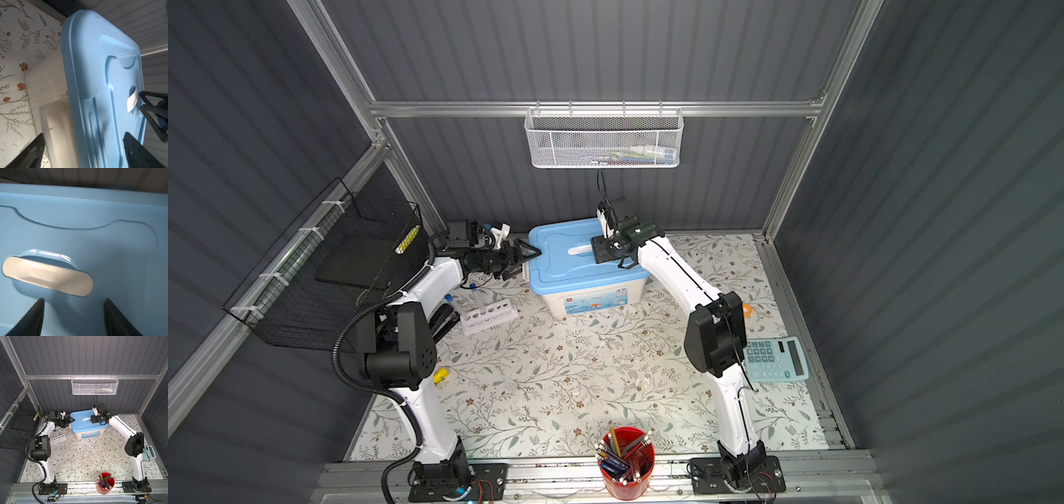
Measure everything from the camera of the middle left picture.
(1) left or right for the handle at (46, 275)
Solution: left
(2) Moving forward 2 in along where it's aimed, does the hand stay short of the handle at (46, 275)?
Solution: no
